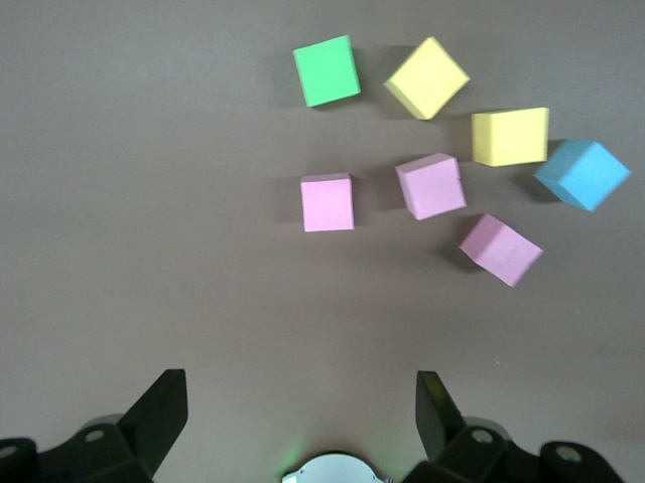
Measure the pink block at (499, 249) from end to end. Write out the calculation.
Physical size ≈ 8.6 cm
Edge pixels: (471, 230), (527, 269)
Size in pixels = sqrt((527 - 471)^2 + (269 - 230)^2) = 68 px
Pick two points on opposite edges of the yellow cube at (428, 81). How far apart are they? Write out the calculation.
Physical size ≈ 6.5 cm
Edge pixels: (407, 59), (448, 101)
Size in pixels = sqrt((448 - 407)^2 + (101 - 59)^2) = 59 px
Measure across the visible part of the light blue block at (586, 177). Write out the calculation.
Physical size ≈ 8.5 cm
Edge pixels: (556, 149), (607, 196)
Size in pixels = sqrt((607 - 556)^2 + (196 - 149)^2) = 69 px
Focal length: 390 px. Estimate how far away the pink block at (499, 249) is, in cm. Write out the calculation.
Depth = focal length * physical size / size in pixels = 390 * 8.6 / 68 = 49.3 cm
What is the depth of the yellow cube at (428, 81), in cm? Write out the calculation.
Depth = focal length * physical size / size in pixels = 390 * 6.5 / 59 = 43.0 cm
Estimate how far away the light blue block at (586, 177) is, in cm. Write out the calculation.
Depth = focal length * physical size / size in pixels = 390 * 8.5 / 69 = 48.0 cm
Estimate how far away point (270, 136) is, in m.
0.507
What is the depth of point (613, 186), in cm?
46.8
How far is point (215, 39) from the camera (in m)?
0.471
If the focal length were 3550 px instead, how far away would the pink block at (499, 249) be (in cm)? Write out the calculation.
Depth = focal length * physical size / size in pixels = 3550 * 8.6 / 68 = 449.0 cm
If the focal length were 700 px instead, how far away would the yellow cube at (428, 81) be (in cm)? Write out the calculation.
Depth = focal length * physical size / size in pixels = 700 * 6.5 / 59 = 77.1 cm
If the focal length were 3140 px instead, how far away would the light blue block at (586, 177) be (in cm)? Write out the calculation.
Depth = focal length * physical size / size in pixels = 3140 * 8.5 / 69 = 386.8 cm
